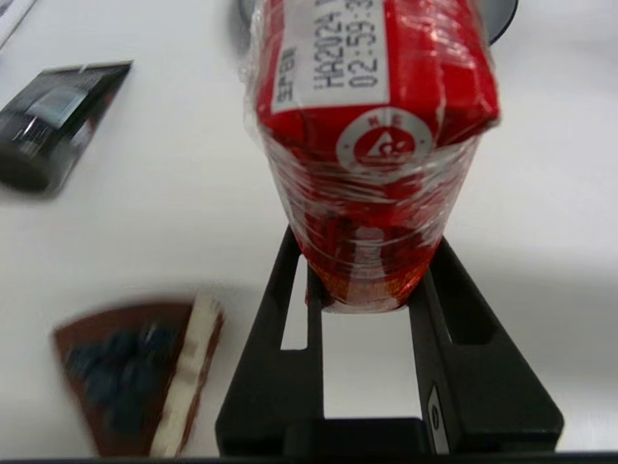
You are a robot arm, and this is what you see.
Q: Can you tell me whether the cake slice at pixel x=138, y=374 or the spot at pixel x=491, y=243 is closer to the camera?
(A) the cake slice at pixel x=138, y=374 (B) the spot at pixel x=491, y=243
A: (A) the cake slice at pixel x=138, y=374
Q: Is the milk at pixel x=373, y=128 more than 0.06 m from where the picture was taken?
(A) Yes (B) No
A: (B) No
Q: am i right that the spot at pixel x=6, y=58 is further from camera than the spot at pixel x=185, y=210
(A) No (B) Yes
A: (B) Yes
